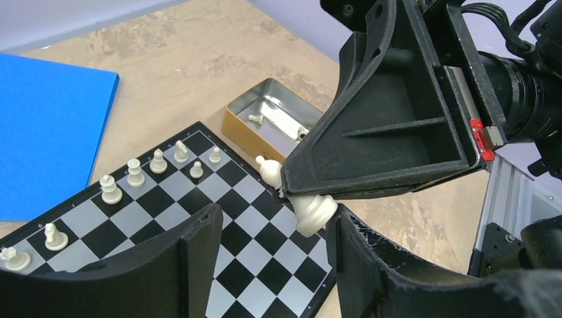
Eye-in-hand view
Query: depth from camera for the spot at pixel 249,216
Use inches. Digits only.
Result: 15.2
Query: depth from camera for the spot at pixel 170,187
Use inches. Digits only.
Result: 14.8
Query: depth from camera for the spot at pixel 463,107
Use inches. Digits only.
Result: 5.2
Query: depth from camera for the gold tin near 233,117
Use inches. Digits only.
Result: 16.9
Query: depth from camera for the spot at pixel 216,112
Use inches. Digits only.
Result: 19.2
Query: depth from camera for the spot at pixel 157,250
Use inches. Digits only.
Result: 3.5
